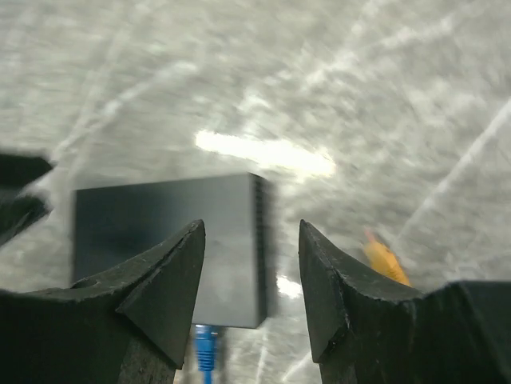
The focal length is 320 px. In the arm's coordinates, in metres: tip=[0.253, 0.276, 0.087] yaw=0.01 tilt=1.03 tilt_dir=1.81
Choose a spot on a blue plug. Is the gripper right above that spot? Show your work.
Blue plug: pixel (206, 346)
Spot straight below the gripper: (293, 228)
Gap right in the image ≈ -0.059 m
Gap up in the image ≈ -0.081 m
Image right, in the arm's axes = (cos(yaw), sin(yaw)) = (cos(0.01), sin(0.01)) = (1.000, 0.010)
Image up, in the arm's axes = (-sin(yaw), cos(yaw)) = (-0.010, 1.000)
Move = gap right * image right + gap up * image up = -0.059 * (1.000, 0.010) + (-0.081) * (-0.010, 1.000) = (-0.058, -0.082) m
Target = tip + move = (0.253, 0.276) + (-0.058, -0.082) = (0.195, 0.194) m
Distance to move = sqrt((-0.058)^2 + (-0.082)^2) = 0.100 m
Lined up (within 0.02 m)? 0.100 >= 0.02, so no
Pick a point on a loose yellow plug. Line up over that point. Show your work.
Loose yellow plug: pixel (383, 261)
Spot straight below the gripper: (293, 228)
Gap right in the image ≈ 0.058 m
Gap up in the image ≈ -0.020 m
Image right, in the arm's axes = (cos(yaw), sin(yaw)) = (cos(0.01), sin(0.01)) = (1.000, 0.010)
Image up, in the arm's axes = (-sin(yaw), cos(yaw)) = (-0.010, 1.000)
Move = gap right * image right + gap up * image up = 0.058 * (1.000, 0.010) + (-0.020) * (-0.010, 1.000) = (0.058, -0.019) m
Target = tip + move = (0.253, 0.276) + (0.058, -0.019) = (0.311, 0.257) m
Distance to move = sqrt(0.058^2 + (-0.019)^2) = 0.061 m
Lined up before the move (within 0.02 m)? 0.061 >= 0.02, so no
